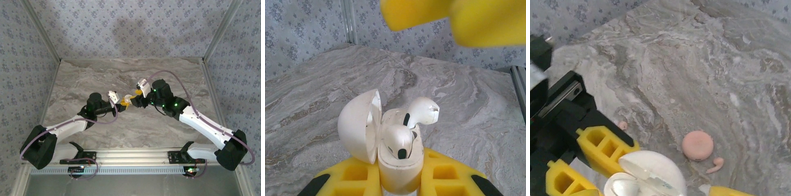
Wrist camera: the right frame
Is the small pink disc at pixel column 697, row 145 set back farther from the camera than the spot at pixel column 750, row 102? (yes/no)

No

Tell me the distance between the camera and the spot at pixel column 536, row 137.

Roughly 14.4 cm

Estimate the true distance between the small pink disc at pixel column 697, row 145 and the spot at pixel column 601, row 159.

Roughly 23.2 cm

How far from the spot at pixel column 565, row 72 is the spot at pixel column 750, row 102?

Roughly 41.5 cm

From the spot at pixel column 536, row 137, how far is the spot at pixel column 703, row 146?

Roughly 26.2 cm

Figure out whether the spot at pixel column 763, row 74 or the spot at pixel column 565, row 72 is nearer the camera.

The spot at pixel column 763, row 74

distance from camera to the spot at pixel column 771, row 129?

Roughly 38.2 cm

